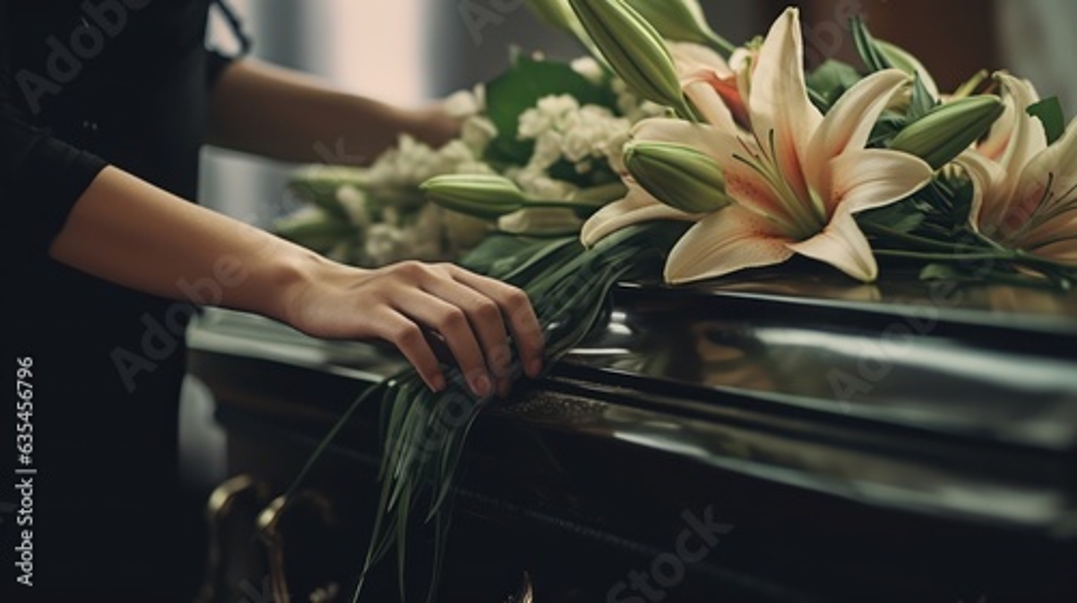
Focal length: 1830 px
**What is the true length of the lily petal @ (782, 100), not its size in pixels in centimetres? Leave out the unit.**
10.6

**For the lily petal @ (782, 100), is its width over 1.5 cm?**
yes

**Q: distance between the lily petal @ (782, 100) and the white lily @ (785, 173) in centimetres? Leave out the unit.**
4.3

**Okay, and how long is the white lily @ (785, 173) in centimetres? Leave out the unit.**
20.8

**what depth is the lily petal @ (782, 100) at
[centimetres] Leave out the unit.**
107.3

